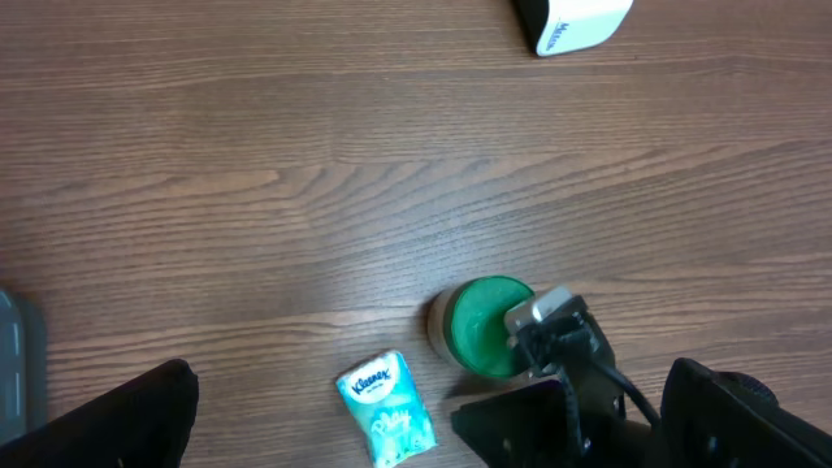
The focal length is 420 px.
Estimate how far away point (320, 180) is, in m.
0.36
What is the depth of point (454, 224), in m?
0.37
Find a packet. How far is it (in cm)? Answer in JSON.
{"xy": [377, 388], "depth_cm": 30.3}
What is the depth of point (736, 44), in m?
0.46
